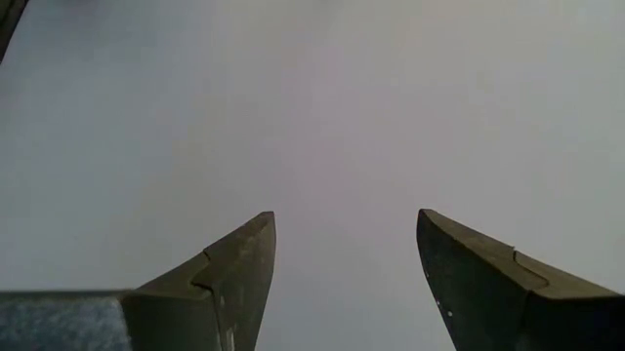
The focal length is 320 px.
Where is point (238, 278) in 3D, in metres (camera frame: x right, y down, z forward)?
(-0.017, 0.024, 0.071)

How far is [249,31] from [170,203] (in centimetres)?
17.2

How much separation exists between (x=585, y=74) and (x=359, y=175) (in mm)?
222

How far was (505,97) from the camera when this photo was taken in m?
0.26

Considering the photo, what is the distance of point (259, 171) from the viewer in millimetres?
230

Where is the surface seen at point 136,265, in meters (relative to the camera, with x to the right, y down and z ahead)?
(-0.112, 0.059, 0.201)

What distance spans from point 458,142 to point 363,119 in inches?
2.91

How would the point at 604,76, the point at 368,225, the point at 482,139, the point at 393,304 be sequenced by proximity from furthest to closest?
the point at 604,76 → the point at 482,139 → the point at 368,225 → the point at 393,304

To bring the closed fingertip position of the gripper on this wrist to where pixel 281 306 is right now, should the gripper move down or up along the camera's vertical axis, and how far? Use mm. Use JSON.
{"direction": "down", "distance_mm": 62}

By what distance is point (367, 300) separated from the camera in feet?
0.63

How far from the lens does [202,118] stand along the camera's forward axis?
0.25m

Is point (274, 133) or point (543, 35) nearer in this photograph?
point (274, 133)

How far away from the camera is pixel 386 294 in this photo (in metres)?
0.19

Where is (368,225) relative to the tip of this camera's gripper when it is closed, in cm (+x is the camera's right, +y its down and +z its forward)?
(2.8, 1.6, 10.3)

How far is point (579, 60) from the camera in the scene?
0.28 metres

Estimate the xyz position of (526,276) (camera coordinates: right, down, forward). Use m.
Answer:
(0.042, 0.020, 0.062)

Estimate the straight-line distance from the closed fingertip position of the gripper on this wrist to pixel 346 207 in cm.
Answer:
11.0

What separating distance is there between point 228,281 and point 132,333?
0.03 m

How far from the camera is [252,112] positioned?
25.2 cm

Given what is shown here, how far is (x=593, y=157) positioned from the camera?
235mm

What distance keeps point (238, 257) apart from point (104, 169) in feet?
0.69

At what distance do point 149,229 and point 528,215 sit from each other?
0.845 ft

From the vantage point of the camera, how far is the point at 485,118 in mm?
250

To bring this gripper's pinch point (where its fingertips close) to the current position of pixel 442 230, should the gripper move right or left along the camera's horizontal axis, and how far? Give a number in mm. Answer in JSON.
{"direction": "right", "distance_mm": 25}

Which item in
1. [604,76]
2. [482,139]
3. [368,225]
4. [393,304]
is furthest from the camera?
[604,76]

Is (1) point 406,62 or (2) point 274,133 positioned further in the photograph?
(1) point 406,62

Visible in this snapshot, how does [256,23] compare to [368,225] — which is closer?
[368,225]
